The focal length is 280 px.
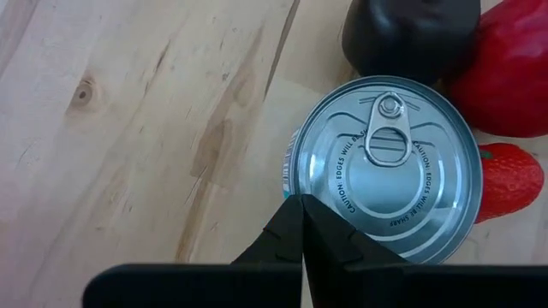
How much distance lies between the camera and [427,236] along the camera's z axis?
113 mm

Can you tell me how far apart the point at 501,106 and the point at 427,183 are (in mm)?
50

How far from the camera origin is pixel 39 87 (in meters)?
0.128

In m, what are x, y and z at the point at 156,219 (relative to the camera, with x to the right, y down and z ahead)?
(-0.057, 0.030, 0.131)

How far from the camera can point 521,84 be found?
0.370 feet

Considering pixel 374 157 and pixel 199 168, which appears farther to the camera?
pixel 199 168

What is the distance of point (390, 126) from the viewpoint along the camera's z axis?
0.379 ft

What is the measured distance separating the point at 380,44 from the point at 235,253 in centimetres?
11.4

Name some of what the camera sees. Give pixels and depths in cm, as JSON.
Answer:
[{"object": "pull-tab lid", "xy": [390, 162], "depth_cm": 11.5}]

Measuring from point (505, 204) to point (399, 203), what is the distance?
2.24 inches

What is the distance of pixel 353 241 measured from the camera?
0.068 meters

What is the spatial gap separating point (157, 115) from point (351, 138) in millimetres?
92

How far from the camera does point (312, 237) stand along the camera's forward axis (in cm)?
8.2

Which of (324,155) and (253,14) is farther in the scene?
(253,14)

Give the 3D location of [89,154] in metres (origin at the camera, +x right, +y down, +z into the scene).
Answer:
(-0.088, -0.001, 0.129)

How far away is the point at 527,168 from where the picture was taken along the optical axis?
0.410 ft

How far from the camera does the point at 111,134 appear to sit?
13.1cm
